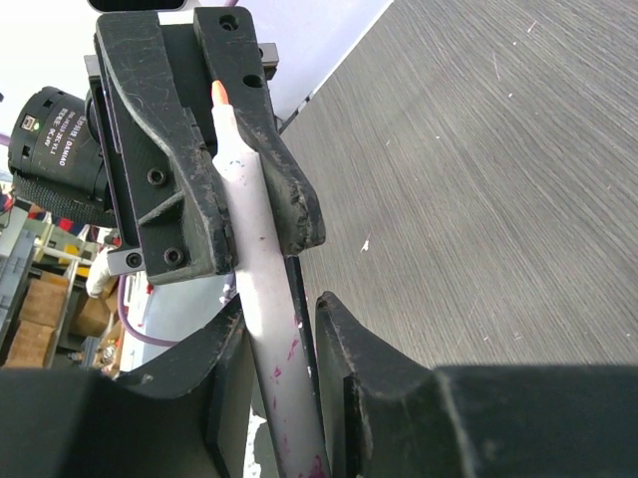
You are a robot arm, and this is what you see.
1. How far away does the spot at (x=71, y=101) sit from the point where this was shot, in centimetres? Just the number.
23.1
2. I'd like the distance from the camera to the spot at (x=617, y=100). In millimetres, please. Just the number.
306
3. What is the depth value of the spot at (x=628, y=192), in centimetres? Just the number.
27.9
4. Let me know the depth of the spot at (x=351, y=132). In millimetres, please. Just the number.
550
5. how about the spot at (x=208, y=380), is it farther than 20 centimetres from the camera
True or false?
False.
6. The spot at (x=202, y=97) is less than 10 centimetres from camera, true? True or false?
False.
